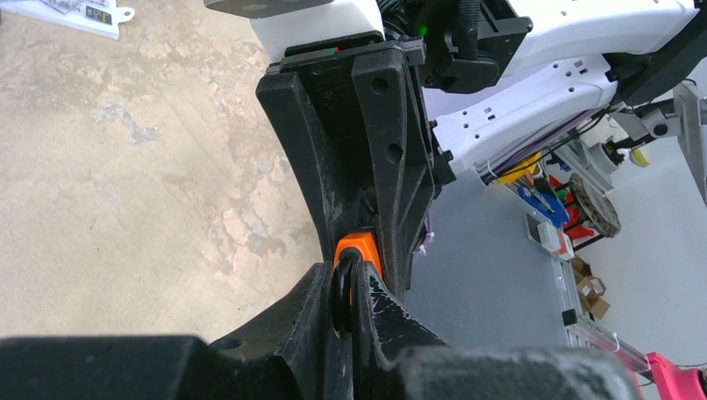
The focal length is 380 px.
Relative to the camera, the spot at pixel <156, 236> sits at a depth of 36 centimeters.
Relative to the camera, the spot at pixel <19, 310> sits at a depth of 28 centimeters.
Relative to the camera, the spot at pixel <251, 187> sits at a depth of 46 centimeters.
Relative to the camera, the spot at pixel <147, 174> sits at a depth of 39 centimeters.
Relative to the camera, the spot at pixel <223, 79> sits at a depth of 52 centimeters.
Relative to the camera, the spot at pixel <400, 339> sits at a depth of 8 centimeters.
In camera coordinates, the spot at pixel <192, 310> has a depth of 35 centimeters.
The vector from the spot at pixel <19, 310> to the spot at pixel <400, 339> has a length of 33 centimeters.
